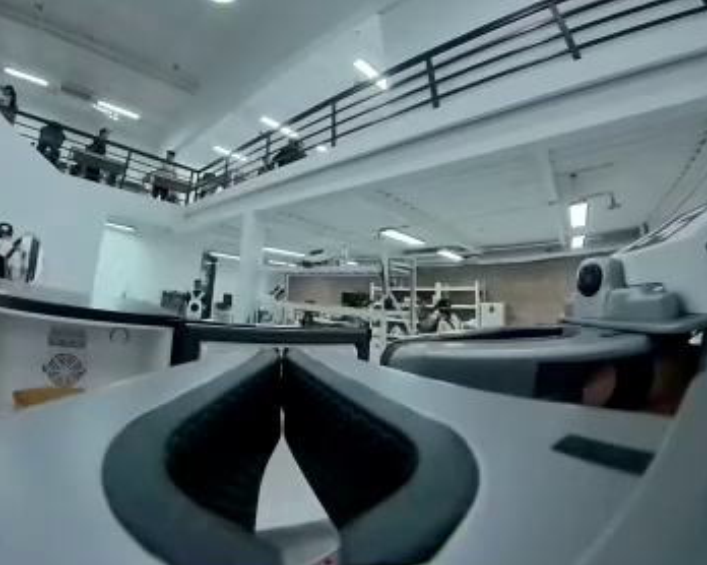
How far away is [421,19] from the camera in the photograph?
2.71 metres

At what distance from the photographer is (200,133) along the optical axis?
4.79 meters

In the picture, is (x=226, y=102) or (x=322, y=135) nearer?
(x=322, y=135)

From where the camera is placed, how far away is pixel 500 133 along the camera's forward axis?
2.09 m

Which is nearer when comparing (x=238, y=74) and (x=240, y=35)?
(x=240, y=35)

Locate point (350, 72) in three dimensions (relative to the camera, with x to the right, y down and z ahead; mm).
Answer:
(80, -2848, 3608)

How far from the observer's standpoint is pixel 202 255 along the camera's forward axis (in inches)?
213.49

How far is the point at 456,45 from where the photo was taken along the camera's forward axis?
240.3cm

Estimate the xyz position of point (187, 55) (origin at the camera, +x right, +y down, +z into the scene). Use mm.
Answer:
(-2736, -3825, 3764)

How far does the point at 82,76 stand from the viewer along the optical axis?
11.783 ft

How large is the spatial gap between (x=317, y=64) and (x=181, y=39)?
2402 millimetres

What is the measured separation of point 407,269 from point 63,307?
9.946ft

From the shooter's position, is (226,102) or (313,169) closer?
(313,169)

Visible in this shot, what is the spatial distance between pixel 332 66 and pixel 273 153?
61.53 inches

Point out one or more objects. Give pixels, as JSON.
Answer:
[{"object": "container", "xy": [49, 395]}]

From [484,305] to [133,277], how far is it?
6.77m

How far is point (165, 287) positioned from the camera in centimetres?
512.1

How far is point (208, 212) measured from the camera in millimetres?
4536
